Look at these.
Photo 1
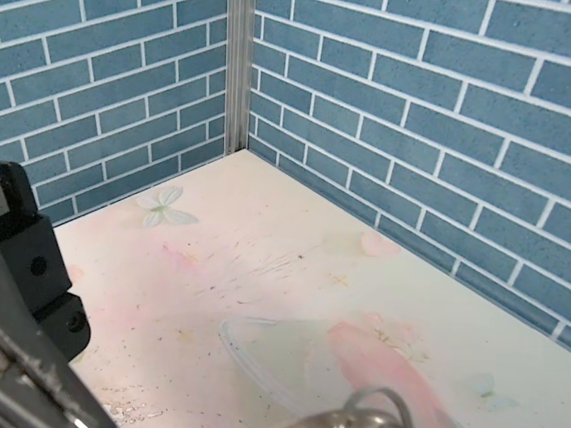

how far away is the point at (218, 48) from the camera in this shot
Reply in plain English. Approximately 33.1 inches.
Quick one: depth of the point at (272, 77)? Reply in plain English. Roughly 33.4 inches from the viewpoint.
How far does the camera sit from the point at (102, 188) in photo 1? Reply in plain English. Roughly 30.8 inches.
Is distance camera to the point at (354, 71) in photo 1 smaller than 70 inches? Yep
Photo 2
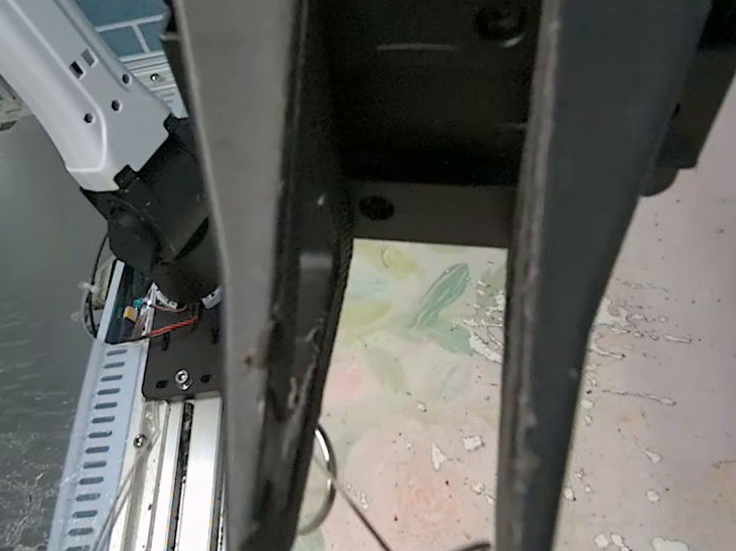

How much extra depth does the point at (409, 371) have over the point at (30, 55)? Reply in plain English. Approximately 5.2 inches.
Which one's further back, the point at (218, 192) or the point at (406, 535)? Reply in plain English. The point at (406, 535), I'd say.
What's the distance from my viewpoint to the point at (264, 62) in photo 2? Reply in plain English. Around 3.2 inches.
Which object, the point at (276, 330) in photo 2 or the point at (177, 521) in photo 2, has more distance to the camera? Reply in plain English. The point at (177, 521) in photo 2 is the farther one.
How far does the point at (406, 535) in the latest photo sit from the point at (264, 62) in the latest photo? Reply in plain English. It's about 15.3 inches.
